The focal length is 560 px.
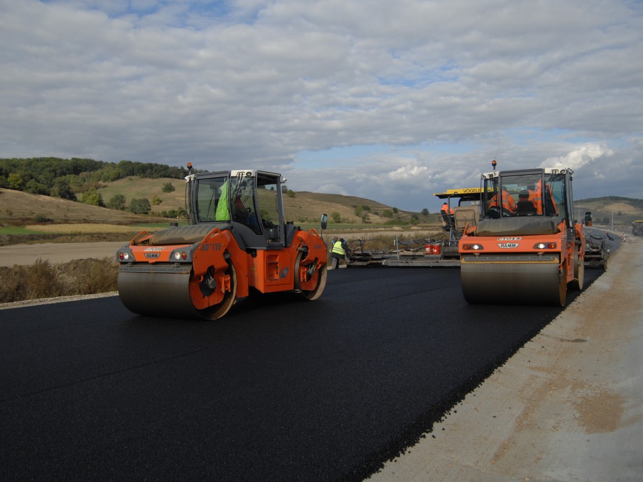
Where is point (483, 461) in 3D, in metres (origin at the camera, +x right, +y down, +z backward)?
(0.97, 1.32, -3.35)

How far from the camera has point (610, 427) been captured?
3.87 metres

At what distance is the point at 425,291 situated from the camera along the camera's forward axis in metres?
10.4

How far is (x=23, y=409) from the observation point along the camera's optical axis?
405 cm

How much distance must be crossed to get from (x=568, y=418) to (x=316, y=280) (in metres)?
5.98

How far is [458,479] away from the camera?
3.13 meters

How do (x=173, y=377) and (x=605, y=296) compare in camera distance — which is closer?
(x=173, y=377)

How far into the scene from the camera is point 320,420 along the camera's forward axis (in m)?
3.81

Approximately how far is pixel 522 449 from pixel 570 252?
6682mm

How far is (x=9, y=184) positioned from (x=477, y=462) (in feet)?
214

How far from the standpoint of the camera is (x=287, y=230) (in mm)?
9087

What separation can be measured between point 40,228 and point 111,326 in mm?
38137

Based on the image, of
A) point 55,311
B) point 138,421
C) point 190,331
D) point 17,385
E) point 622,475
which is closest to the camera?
point 622,475

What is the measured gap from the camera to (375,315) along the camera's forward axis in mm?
7819

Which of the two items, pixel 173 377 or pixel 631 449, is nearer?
pixel 631 449

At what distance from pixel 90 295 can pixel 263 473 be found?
865cm

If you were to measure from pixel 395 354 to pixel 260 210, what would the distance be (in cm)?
371

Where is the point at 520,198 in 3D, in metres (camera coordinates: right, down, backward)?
(3.49, -0.74, -9.78)

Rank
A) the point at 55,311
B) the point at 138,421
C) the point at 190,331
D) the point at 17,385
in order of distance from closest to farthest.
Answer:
the point at 138,421 → the point at 17,385 → the point at 190,331 → the point at 55,311

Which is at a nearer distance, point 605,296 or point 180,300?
point 180,300

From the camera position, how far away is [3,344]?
6044 mm

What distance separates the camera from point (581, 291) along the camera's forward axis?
1057 cm

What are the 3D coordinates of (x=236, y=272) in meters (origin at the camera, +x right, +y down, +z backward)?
(-1.17, 0.43, -7.81)
